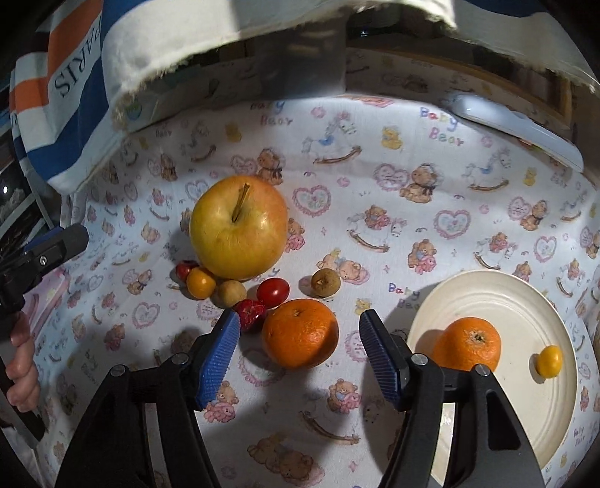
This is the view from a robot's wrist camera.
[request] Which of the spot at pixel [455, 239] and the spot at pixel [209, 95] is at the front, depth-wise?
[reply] The spot at pixel [455, 239]
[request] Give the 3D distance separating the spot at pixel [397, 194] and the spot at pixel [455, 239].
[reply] Roughly 7 cm
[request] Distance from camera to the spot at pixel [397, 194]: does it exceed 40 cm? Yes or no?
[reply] No
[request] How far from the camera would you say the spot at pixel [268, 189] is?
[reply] Roughly 18 cm
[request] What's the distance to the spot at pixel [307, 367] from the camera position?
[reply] Roughly 13 cm
